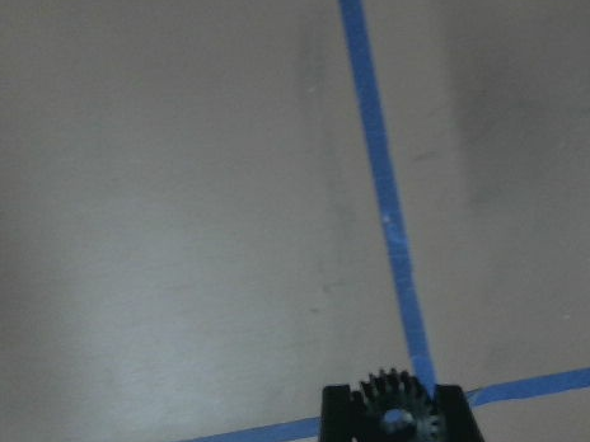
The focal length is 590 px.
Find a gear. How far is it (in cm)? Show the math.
Pixel: (398, 422)
Edges: (357, 420), (435, 413)
Apparent size = √((435 − 357)² + (420 − 413)²) = 78 px
Physical size ≈ 1.9 cm
Depth = focal length × physical size / apparent size = 590 × 1.9 / 78 = 14.4 cm
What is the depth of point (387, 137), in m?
0.26
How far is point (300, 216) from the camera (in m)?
0.27
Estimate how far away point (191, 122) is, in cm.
26.0
